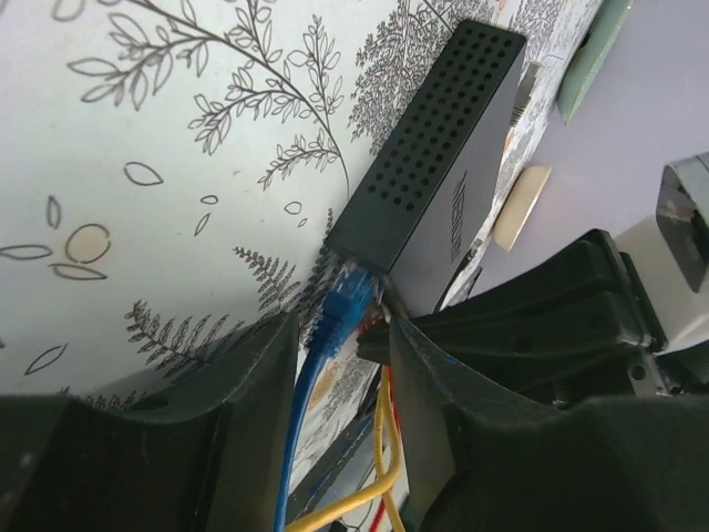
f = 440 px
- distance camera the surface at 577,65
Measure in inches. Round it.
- 21 in
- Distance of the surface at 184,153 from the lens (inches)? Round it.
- 3 in
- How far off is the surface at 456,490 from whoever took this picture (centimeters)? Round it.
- 6 cm
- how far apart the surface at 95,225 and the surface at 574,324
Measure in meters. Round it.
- 0.19 m
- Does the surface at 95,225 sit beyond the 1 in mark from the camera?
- yes
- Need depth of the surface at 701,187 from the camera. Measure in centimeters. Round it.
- 16 cm
